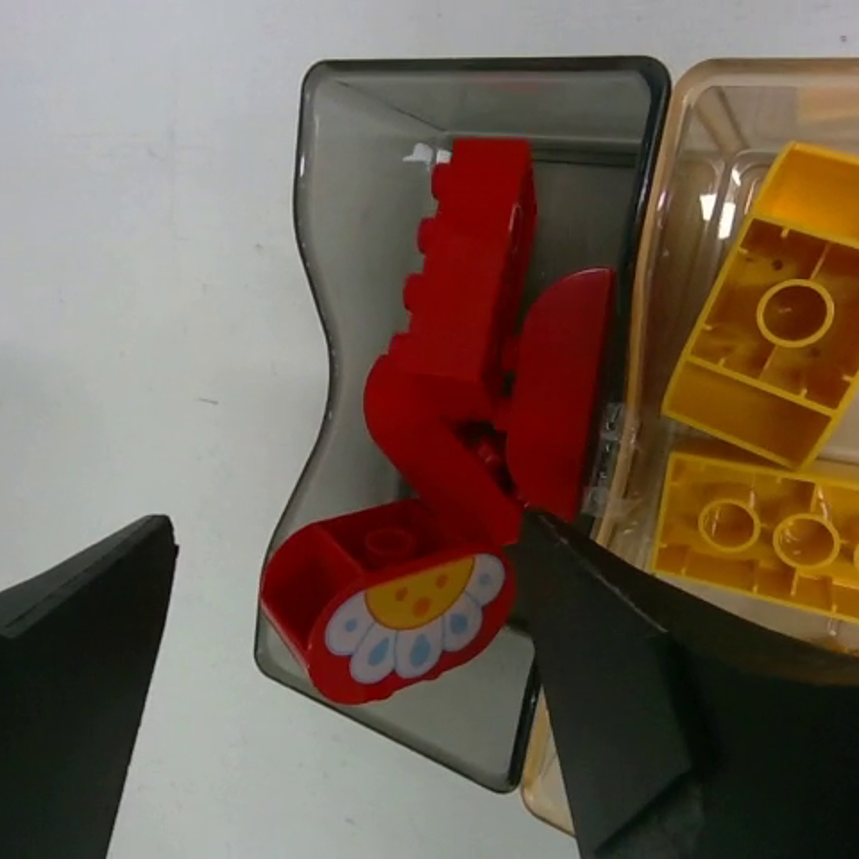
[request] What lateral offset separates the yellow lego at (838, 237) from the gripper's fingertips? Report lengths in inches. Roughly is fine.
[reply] 4 in right to line up with the yellow lego at (838, 237).
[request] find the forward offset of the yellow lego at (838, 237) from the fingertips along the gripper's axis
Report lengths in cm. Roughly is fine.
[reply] 3 cm from the fingertips.
